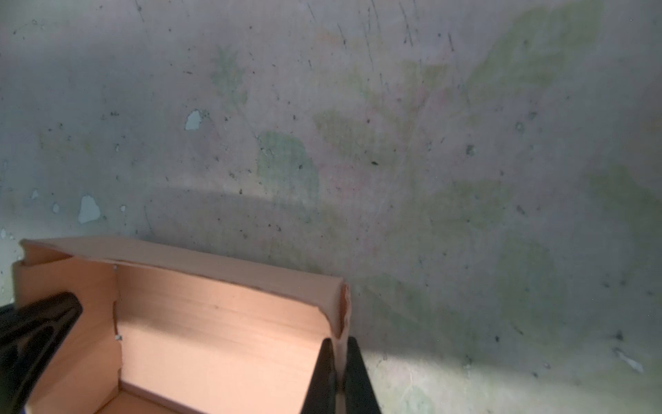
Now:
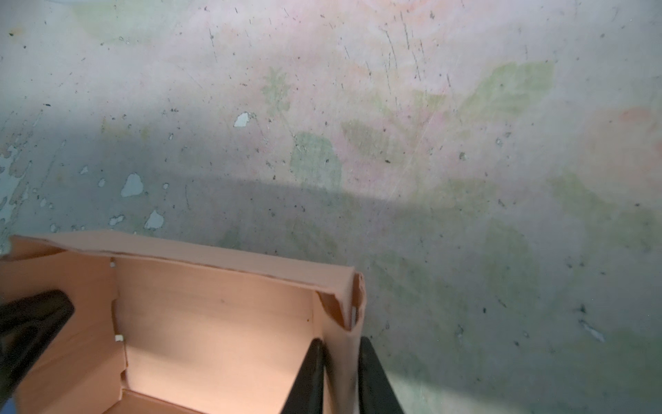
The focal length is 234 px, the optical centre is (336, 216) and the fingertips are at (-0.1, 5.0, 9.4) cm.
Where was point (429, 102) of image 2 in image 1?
[424, 77]
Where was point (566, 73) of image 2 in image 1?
[621, 15]
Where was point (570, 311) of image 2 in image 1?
[602, 338]
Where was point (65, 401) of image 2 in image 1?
out of view
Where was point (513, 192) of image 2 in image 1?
[537, 195]
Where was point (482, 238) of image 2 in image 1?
[495, 255]
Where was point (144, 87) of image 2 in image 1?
[74, 86]
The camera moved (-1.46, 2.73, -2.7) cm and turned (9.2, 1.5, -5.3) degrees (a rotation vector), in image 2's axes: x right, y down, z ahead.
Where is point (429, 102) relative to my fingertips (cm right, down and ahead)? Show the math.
In image 1: (424, 77)
Lens distortion: small
Without the rotation = (424, 77) rotated by (-9.2, -1.5, 5.3) degrees = (421, 132)
Shift in y = 132 - 102 = 30 px
Pixels from centre = 132 - 216 = -84 px
Depth = (focal length * move down - pixels from centre * move ahead) / shift = (234 * 2.73 - (-84) * (-2.7)) / 30 = (638.82 - 226.8) / 30 = 412.02 / 30 = 13.7 cm
Right of the camera ~ 5.4 cm
Down from the camera ~ -6.3 cm
From the fingertips = (right, down, depth) - fingertips = (5.4, -6.3, 13.7) - (-0.1, 5.0, 9.4) = (5.5, -11.3, 4.3) cm
Is that point where the fingertips would close? no
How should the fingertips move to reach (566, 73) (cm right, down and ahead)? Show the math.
In image 1: (621, 15)
Lens distortion: small
Without the rotation = (621, 15) rotated by (-9.2, -1.5, 5.3) degrees = (592, 100)
Shift in y = 100 - 73 = 27 px
Pixels from centre = 100 - 216 = -116 px
Depth = (focal length * move down - pixels from centre * move ahead) / shift = (234 * 2.73 - (-116) * (-2.7)) / 27 = (638.82 - 313.2) / 27 = 325.62 / 27 = 12.1 cm
Right of the camera ~ 11.9 cm
Down from the camera ~ -7.0 cm
From the fingertips = (right, down, depth) - fingertips = (11.9, -7.0, 12.1) - (-0.1, 5.0, 9.4) = (12.0, -12.0, 2.7) cm
Is that point where the fingertips would close? no
